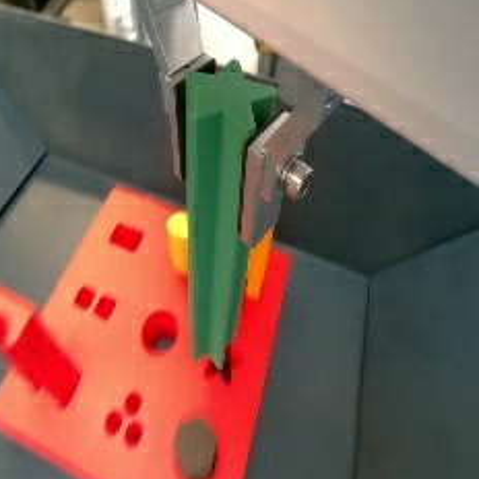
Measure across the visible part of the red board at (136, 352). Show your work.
Physical size ≈ 22.8 cm
Edge pixels: (41, 312), (258, 403)
Size in pixels = √((258 − 41)² + (403 − 312)²) = 235 px
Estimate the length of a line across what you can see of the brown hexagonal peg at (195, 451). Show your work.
Physical size ≈ 2.8 cm
Edge pixels: (176, 451), (215, 451)
Size in pixels = 215 − 176 = 39 px
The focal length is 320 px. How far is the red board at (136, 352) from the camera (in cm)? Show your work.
Distance = focal length × physical size ÷ size in pixels = 320 × 22.8 ÷ 235 = 31.0 cm
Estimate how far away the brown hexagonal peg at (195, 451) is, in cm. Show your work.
Distance = focal length × physical size ÷ size in pixels = 320 × 2.8 ÷ 39 = 23.0 cm
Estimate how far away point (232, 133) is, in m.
0.12
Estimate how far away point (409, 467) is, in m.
0.28
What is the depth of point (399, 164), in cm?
32.9
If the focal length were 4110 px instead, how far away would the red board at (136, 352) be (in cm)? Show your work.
Distance = focal length × physical size ÷ size in pixels = 4110 × 22.8 ÷ 235 = 398.8 cm
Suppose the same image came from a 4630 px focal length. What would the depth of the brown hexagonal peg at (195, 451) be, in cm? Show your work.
Distance = focal length × physical size ÷ size in pixels = 4630 × 2.8 ÷ 39 = 332.4 cm
